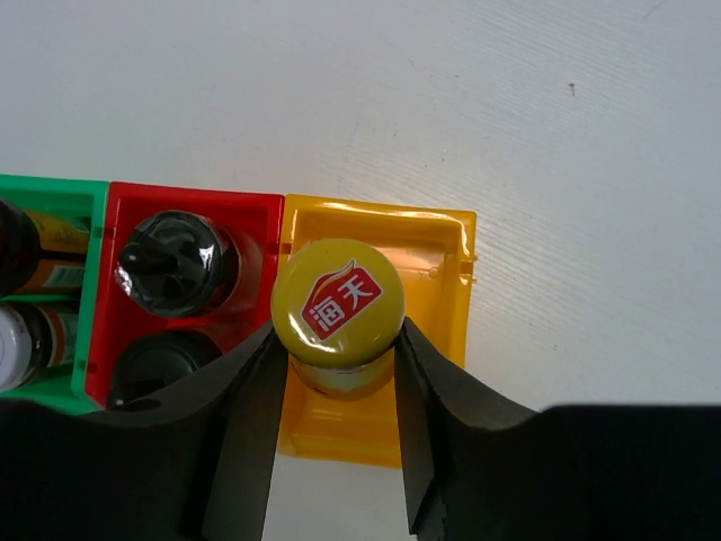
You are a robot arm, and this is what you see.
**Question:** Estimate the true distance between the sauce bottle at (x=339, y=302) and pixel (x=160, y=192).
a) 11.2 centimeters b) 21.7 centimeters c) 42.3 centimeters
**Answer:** b)

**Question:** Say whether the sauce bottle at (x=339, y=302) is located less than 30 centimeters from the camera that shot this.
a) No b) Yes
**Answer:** b)

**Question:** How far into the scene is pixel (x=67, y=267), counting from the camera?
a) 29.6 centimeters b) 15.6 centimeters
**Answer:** a)

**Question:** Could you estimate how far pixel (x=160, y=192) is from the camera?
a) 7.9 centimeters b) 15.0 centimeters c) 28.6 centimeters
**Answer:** c)

